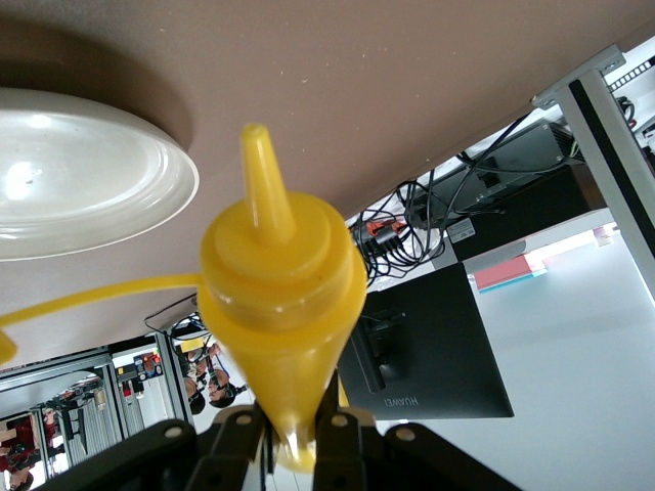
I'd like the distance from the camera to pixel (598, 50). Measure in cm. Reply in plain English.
The z-distance from the camera to pixel (598, 50) is 37.1 centimeters.
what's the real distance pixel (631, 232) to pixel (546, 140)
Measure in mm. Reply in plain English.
As the crow flies, pixel (631, 232) to pixel (546, 140) is 235 millimeters.
